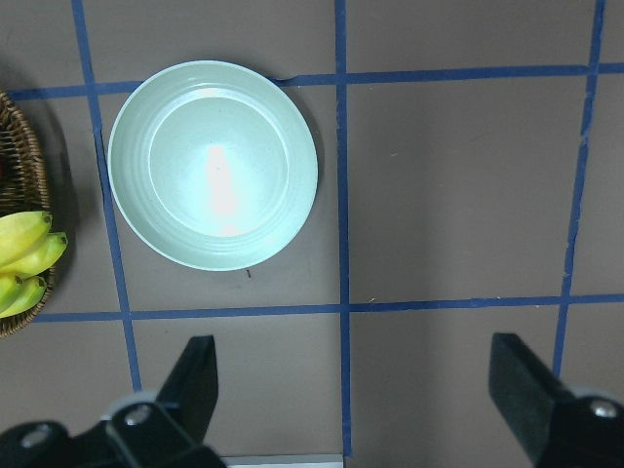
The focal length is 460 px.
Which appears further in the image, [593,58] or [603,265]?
[603,265]

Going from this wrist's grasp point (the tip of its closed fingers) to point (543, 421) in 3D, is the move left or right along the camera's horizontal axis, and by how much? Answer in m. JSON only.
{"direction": "right", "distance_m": 0.042}

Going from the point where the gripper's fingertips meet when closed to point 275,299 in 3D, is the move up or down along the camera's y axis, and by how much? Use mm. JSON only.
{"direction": "down", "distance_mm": 34}

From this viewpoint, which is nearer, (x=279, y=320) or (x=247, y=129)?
(x=247, y=129)

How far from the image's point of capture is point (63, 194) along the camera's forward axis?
459mm

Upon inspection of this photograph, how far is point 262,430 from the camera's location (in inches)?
21.11

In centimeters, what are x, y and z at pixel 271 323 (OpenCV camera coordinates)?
(-5.3, 9.9, 49.9)

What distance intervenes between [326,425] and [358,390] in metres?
0.060

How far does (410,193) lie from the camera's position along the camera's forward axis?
461 millimetres

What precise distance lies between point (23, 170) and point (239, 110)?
217 millimetres

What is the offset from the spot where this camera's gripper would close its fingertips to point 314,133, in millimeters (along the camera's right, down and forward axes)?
(-17, -136, 285)

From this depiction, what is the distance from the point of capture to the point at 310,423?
534 mm

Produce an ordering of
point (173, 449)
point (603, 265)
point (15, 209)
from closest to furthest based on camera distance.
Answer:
point (173, 449), point (15, 209), point (603, 265)

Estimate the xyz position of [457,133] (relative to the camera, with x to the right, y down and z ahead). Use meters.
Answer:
(0.135, -0.097, 0.445)

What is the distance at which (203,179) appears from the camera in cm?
44.9

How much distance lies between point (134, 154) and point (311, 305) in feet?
0.771

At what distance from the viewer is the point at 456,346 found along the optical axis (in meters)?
0.508

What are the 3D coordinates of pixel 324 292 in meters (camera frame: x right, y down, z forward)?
(0.005, 0.064, 0.489)

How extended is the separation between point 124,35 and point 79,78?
6.0 centimetres

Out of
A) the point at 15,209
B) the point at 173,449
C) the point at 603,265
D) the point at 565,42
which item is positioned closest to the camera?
the point at 173,449

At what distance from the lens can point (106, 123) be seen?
1.445 feet

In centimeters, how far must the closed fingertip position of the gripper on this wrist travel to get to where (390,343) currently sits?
36.4

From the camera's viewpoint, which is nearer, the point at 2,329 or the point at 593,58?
the point at 593,58

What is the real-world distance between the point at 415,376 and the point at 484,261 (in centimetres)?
15.2

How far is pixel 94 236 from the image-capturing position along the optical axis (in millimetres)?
471

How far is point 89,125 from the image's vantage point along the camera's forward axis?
44.1 cm

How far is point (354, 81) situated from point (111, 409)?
1.492 ft
